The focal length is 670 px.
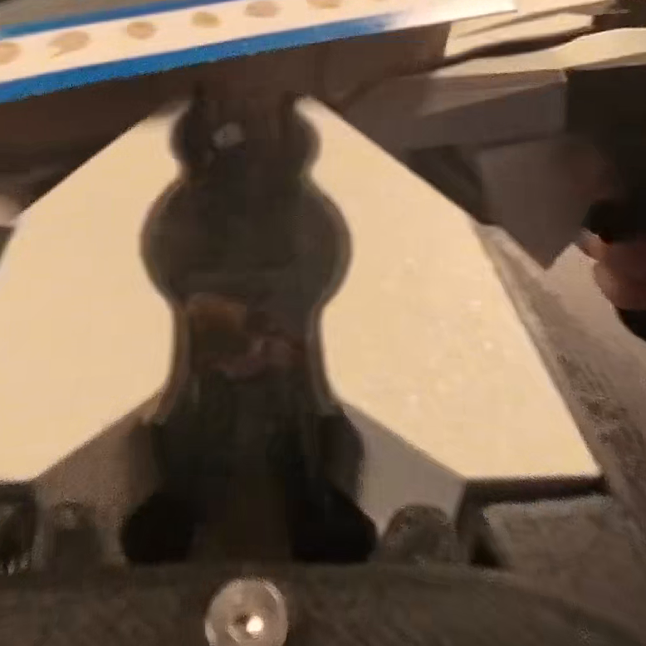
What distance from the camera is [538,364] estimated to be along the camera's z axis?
82mm

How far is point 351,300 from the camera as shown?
0.086 meters

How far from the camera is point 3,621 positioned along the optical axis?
0.179 ft

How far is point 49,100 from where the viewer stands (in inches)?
4.84

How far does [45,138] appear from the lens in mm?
127

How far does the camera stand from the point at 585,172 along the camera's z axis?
6.96 inches

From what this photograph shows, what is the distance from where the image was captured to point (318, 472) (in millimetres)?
285
